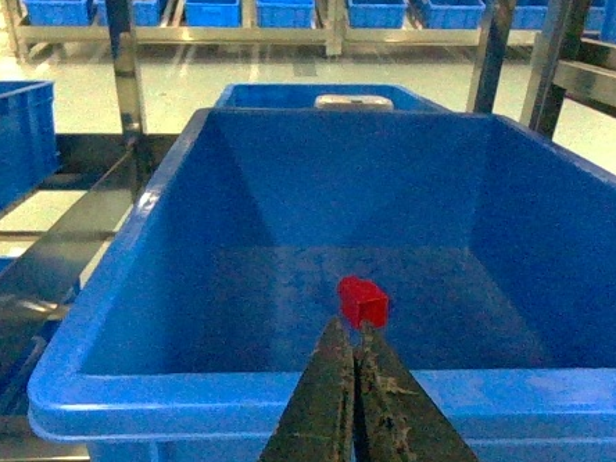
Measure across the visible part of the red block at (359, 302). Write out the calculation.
True span ≈ 4.9 cm
Opposite edges: (340, 302), (389, 302)
Span in pixels = 389 − 340 = 49 px
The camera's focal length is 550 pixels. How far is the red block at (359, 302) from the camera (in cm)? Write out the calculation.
Distance = focal length × true span ÷ span in pixels = 550 × 4.9 ÷ 49 = 55.0 cm
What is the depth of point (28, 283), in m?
0.561
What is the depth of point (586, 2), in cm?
87.8
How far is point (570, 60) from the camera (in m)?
0.916
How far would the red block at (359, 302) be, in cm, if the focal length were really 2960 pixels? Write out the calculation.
Distance = focal length × true span ÷ span in pixels = 2960 × 4.9 ÷ 49 = 296.0 cm
